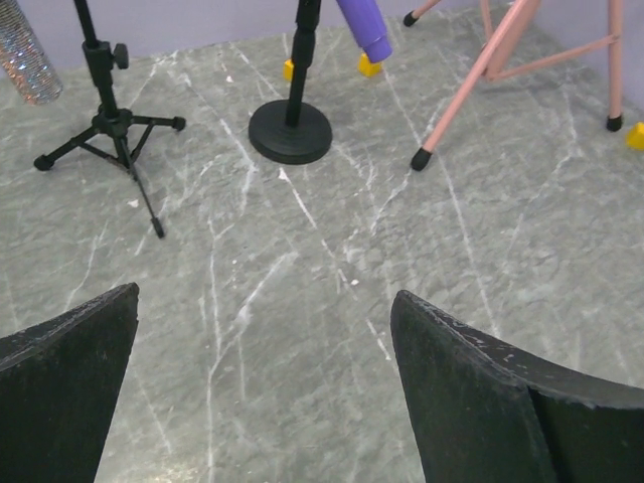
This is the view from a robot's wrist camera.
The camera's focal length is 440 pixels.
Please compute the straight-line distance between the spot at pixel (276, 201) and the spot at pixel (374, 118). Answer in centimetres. About 21.2 centimetres, straight-line.
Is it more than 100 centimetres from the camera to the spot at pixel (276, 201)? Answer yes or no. no
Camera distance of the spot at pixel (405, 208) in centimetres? Estimated at 53.4 centimetres.
